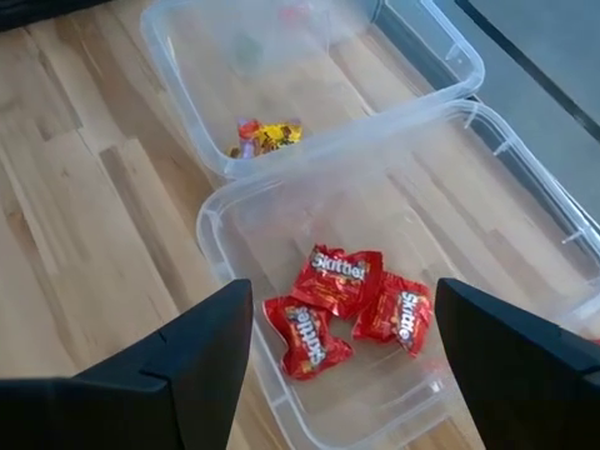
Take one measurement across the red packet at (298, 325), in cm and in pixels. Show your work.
Real size ≈ 7.6 cm
Edges: (283, 296), (323, 370)
Size in the image = √((323 − 283)² + (370 − 296)²) = 84 px
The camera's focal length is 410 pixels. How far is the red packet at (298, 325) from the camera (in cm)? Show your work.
Distance from the camera = focal length × real size ÷ size in the image = 410 × 7.6 ÷ 84 = 37.1 cm
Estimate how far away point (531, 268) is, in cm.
44.2
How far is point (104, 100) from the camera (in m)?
0.476
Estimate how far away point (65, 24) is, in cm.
52.0
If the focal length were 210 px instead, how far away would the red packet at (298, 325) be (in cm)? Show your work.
Distance from the camera = focal length × real size ÷ size in the image = 210 × 7.6 ÷ 84 = 19.0 cm
